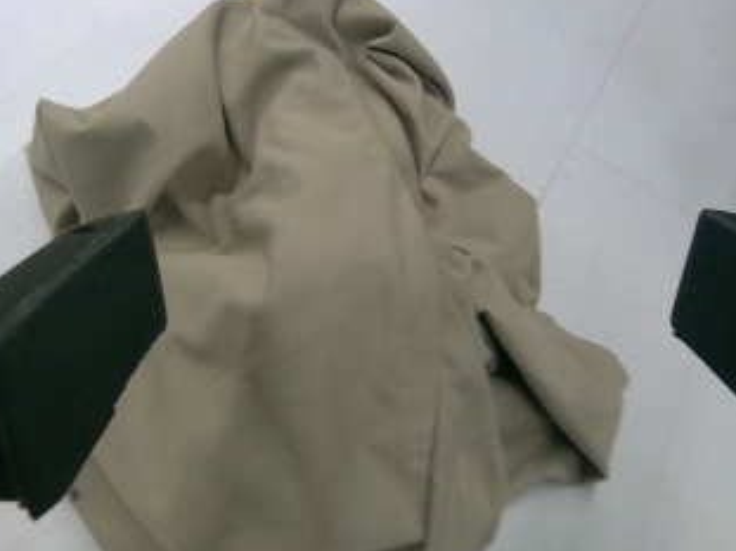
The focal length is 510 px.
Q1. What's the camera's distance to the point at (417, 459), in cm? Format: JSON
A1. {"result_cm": 14.5}

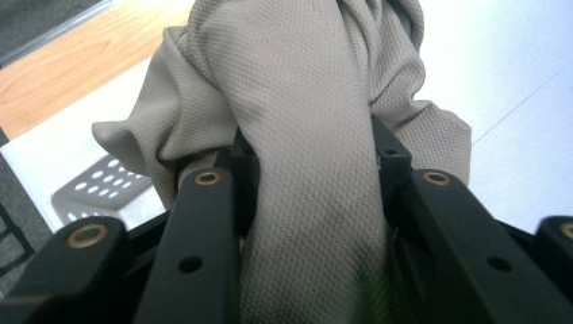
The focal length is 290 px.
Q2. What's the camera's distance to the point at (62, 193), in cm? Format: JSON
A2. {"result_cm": 23.6}

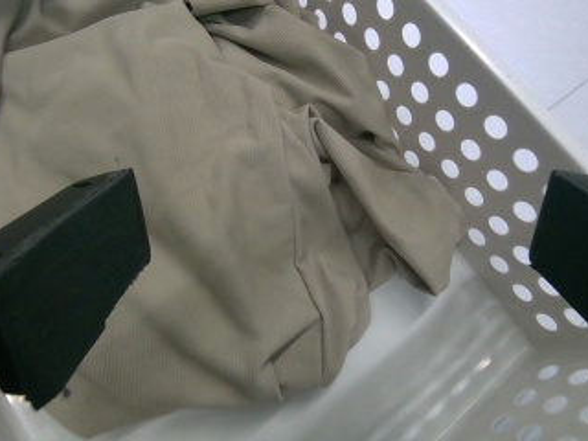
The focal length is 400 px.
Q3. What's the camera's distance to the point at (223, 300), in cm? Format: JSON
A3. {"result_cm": 13.5}

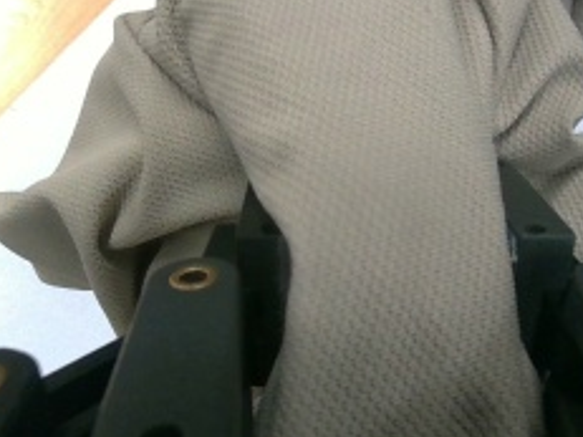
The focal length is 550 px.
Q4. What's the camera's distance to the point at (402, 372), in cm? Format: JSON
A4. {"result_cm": 7.6}

